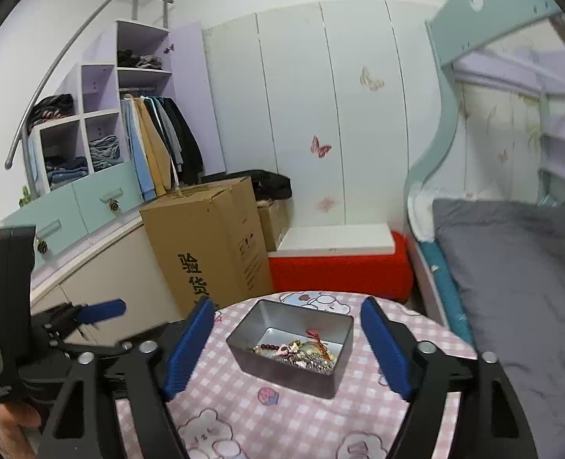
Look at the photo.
From the viewpoint of this photo, point (359, 170) is 128.9cm away.
Looking through the camera, point (217, 129) is about 134.4cm away.
From where the picture was taken, point (111, 167) is about 86.9cm away.
Point (298, 285) sits 127.2cm from the camera.
Point (359, 170) and point (298, 285) sit about 73.4cm from each other.
Point (139, 357) is at a depth of 6.6cm.
